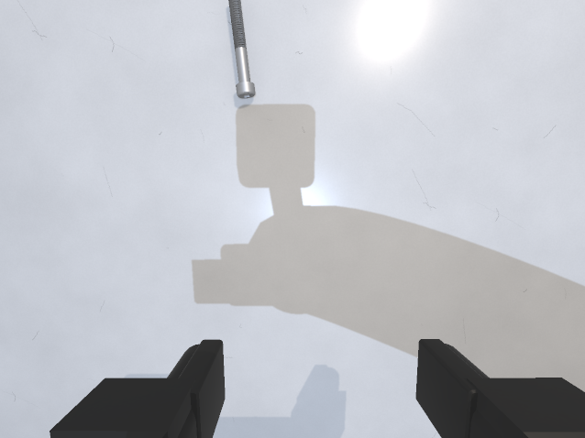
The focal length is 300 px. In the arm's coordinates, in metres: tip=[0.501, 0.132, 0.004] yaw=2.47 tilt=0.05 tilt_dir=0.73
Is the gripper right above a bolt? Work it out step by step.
Bolt: at (240, 51)
Where the gripper would land: (307, 291)
Gap right in the image ≈ -0.032 m
Gap up in the image ≈ 0.124 m
Image right, in the arm's axes = (cos(yaw), sin(yaw)) = (cos(2.47), sin(2.47)) = (-0.783, 0.622)
Image up, in the arm's axes = (-sin(yaw), cos(yaw)) = (-0.622, -0.783)
Move = gap right × image right + gap up × image up = -0.032 × (-0.783, 0.622) + 0.124 × (-0.622, -0.783) = (-0.052, -0.117) m
New position = tip + move = (0.501, 0.132) + (-0.052, -0.117) = (0.449, 0.015) m
Length of the move = √((-0.052)² + (-0.117)²) = 0.128 m
Lined up (within 0.02 m)? 0.128 ≥ 0.02, so no
